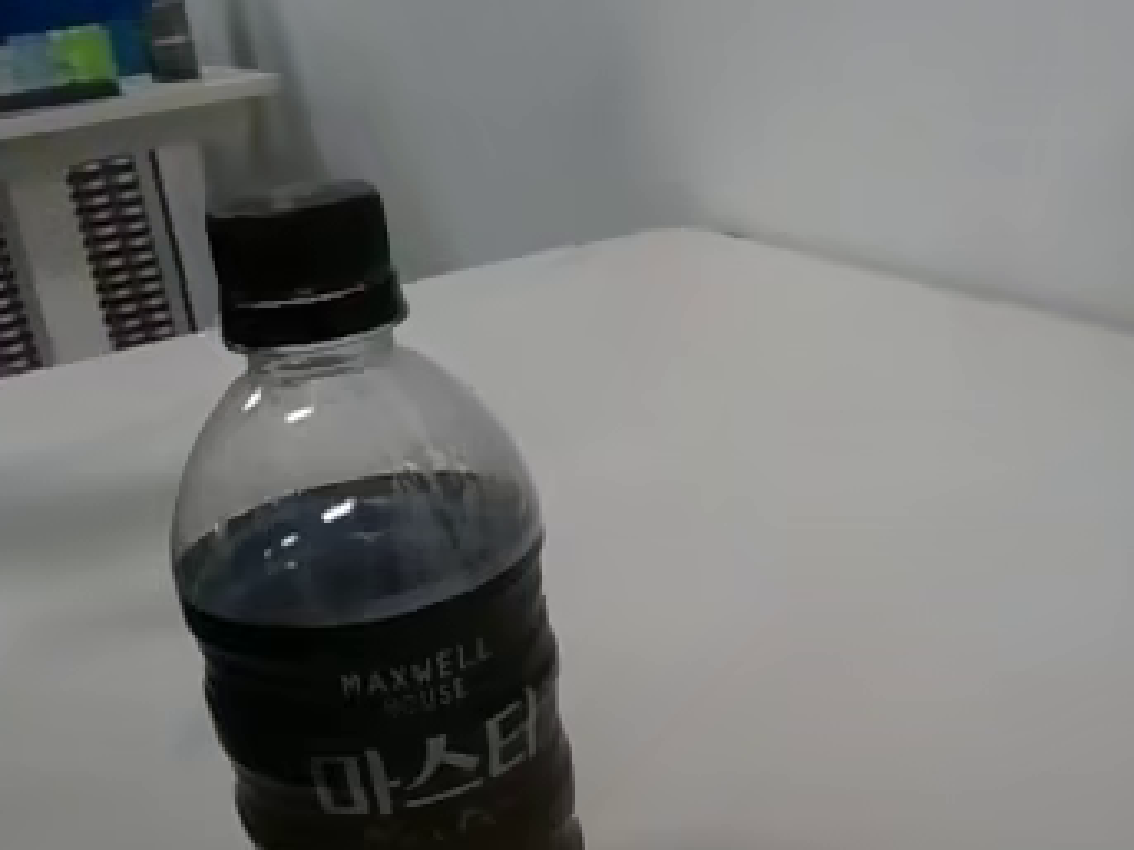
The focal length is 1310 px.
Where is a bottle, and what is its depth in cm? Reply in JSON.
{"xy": [358, 577], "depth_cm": 21.5}
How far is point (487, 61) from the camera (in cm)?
130.4
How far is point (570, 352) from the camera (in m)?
0.764
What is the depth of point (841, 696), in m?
0.399
